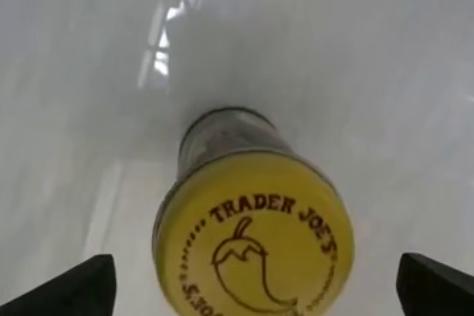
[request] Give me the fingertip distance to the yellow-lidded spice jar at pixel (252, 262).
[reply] Approximately 14 mm.
